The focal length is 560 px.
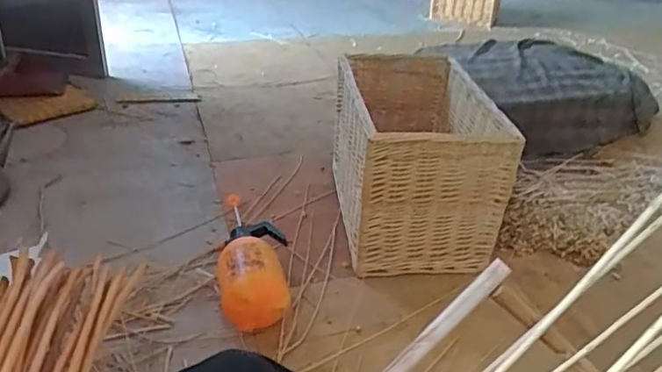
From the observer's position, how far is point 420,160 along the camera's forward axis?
1203mm

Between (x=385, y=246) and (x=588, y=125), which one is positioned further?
(x=588, y=125)

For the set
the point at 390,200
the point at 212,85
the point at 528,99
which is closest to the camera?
the point at 390,200

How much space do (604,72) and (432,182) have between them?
1589 millimetres

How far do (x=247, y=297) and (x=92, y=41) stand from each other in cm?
143.3

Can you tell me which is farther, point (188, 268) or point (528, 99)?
point (528, 99)

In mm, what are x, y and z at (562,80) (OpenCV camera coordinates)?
(904, -413, 2202)

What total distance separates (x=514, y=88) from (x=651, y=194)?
24.83 inches

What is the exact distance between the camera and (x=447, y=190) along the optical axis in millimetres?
1255

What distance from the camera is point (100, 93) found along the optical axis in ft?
6.837

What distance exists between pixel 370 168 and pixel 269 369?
745 millimetres

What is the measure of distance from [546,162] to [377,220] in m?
1.079

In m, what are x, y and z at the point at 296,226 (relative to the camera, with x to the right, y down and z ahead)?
(-0.097, 0.114, 1.578)

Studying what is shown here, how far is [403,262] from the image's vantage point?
134.4 centimetres

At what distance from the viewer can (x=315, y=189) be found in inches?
73.68

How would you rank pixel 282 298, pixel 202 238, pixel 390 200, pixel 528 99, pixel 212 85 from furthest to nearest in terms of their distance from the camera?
pixel 212 85, pixel 528 99, pixel 202 238, pixel 390 200, pixel 282 298

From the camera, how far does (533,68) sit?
224.3 centimetres

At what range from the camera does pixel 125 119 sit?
6.961ft

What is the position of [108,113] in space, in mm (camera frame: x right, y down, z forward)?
(-824, -268, 2087)

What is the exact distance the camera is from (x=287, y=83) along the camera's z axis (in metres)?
2.675

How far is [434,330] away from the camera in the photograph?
0.456 m

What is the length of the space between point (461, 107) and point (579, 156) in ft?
2.405

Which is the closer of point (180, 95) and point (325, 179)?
point (325, 179)
